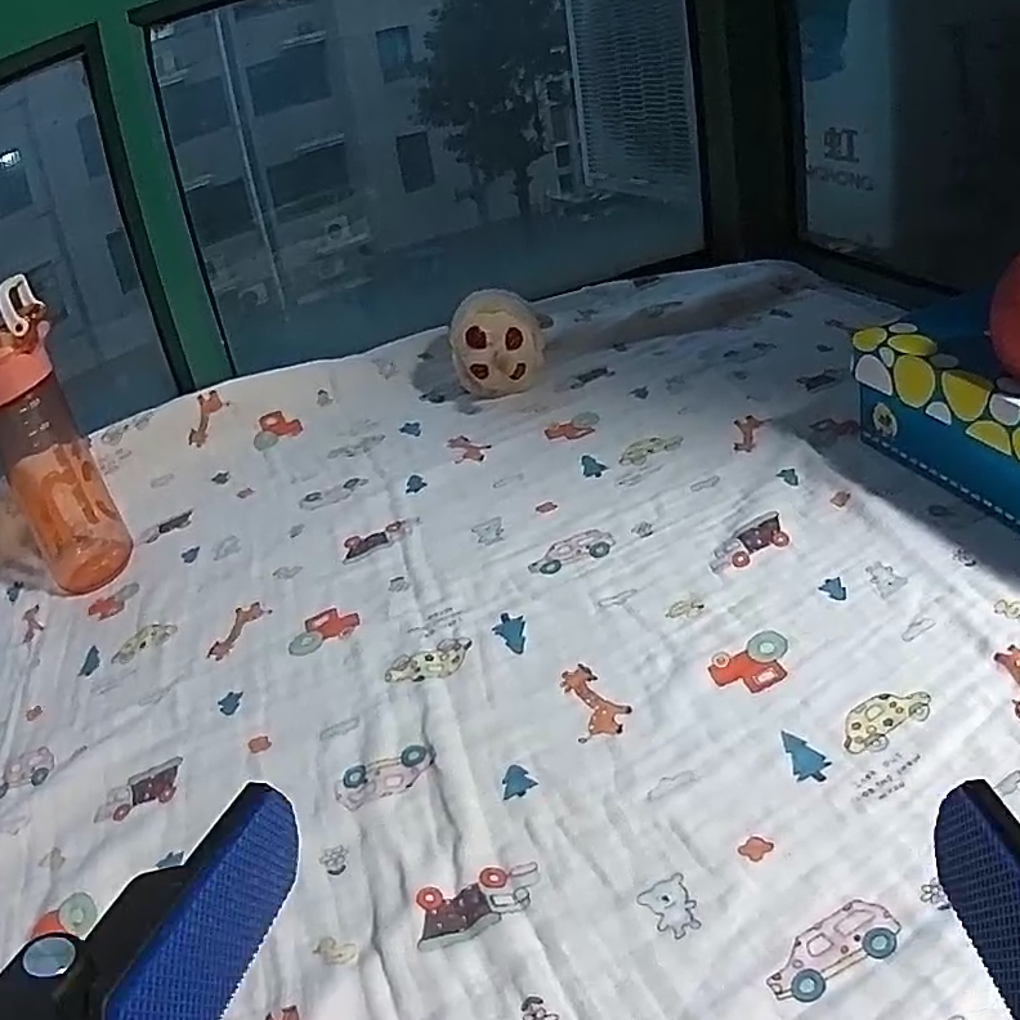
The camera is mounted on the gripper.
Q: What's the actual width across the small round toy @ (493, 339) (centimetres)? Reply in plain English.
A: Measured across, the small round toy @ (493, 339) comes to 7.7 cm.
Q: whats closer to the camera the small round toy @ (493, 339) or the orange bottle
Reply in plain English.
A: Comparing the small round toy @ (493, 339) and the orange bottle, the smaller distance from the camera belongs to the orange bottle.
